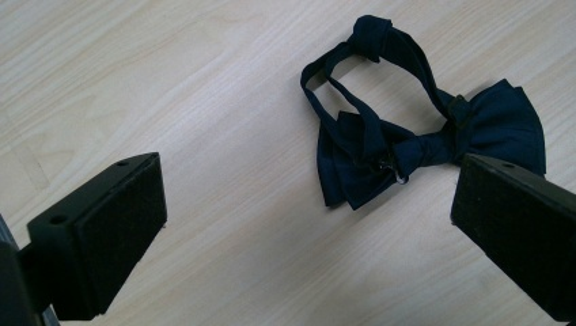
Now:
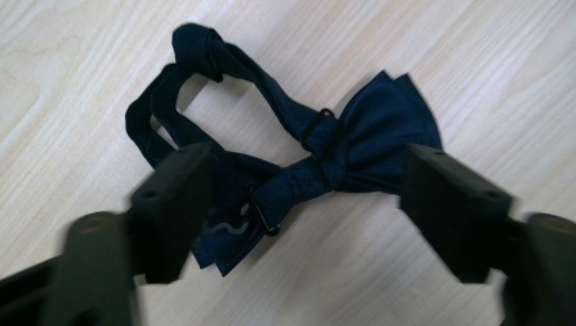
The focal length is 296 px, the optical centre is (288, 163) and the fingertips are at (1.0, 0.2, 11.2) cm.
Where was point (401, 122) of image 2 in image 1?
[515, 119]
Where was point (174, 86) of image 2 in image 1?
[335, 61]
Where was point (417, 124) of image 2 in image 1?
[528, 123]
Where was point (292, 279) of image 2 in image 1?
[398, 233]
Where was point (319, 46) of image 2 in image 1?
[450, 55]
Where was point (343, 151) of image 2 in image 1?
[470, 130]
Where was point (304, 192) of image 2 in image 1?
[432, 156]
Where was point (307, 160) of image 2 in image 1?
[440, 133]
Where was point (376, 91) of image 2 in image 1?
[498, 92]
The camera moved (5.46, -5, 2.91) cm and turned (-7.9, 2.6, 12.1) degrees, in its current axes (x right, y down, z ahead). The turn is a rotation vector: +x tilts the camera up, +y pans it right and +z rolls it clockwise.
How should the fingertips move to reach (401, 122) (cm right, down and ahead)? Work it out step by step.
In image 1: (515, 119)
Lens distortion: small
Corrected for the turn = (515, 119) rotated by (7.9, -2.6, -12.1) degrees = (485, 32)
Shift in y = 32 - 122 = -90 px
Pixels from centre = 32 - 163 = -131 px
Depth = (focal length * move down - pixels from centre * move ahead) / shift = (296 * (-5) - (-131) * 2.91) / (-90) = (-1480 - (-381.21)) / (-90) = -1098.79 / (-90) = 12.2 cm
Right of the camera = (x - centre x) * depth / focal length = (401 - 288) * 12.2 / 296 = 4.7 cm
Down from the camera = (y - centre y) * depth / focal length = (122 - 163) * 12.2 / 296 = -1.7 cm
From the fingertips = (right, down, depth) - fingertips = (4.7, -1.7, 12.2) - (1.0, 0.2, 11.2) = (3.7, -1.9, 1.0) cm
Between the fingers? no
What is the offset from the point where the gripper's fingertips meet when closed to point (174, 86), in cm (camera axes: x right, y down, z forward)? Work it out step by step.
In image 1: (335, 61)
Lens distortion: small
Corrected for the turn = (335, 61) rotated by (7.9, -2.6, -12.1) degrees = (296, 7)
Shift in x = 296 - 174 = 122 px
Pixels from centre = 296 - 288 = 8 px
Depth = (focal length * move right - pixels from centre * move ahead) / shift = (296 * 5.46 - 8 * 2.91) / 122 = (1616.16 - 23.28) / 122 = 1592.88 / 122 = 13.1 cm
Right of the camera = (x - centre x) * depth / focal length = (174 - 288) * 13.1 / 296 = -5.0 cm
Down from the camera = (y - centre y) * depth / focal length = (86 - 163) * 13.1 / 296 = -3.4 cm
From the fingertips = (right, down, depth) - fingertips = (-5.0, -3.4, 13.1) - (1.0, 0.2, 11.2) = (-6.0, -3.6, 1.9) cm
Between the fingers? no
